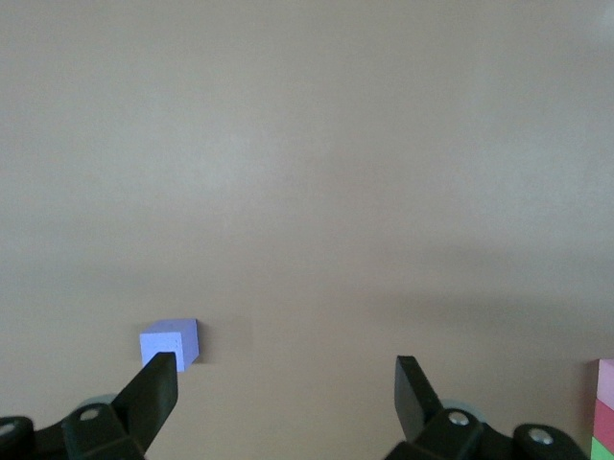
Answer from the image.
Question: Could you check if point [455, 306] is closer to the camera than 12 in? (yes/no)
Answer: No.

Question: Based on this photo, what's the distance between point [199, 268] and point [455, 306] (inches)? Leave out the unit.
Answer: 15.4

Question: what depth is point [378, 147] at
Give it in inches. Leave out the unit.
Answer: 21.1

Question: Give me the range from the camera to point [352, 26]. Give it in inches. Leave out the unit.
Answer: 20.6

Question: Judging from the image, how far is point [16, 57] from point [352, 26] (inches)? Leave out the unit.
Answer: 19.9

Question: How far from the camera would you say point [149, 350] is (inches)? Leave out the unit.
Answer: 20.8

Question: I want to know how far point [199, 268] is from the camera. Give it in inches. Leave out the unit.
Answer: 22.5

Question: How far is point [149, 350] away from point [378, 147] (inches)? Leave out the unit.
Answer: 17.3

